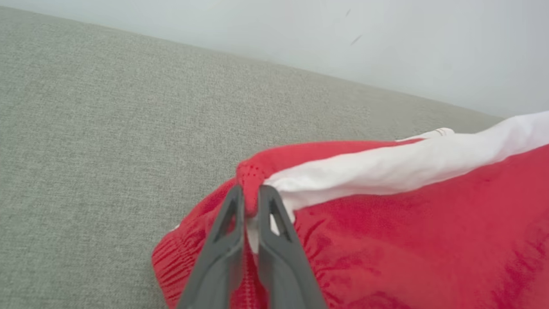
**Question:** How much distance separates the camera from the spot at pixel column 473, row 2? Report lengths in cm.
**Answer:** 46.6 cm

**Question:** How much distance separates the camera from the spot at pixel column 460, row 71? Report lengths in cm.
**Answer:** 55.2 cm

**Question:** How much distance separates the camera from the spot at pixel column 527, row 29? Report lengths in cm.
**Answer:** 51.1 cm

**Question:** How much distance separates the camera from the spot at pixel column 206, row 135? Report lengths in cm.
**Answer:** 21.9 cm

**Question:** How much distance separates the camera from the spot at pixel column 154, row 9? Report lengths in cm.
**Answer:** 39.2 cm

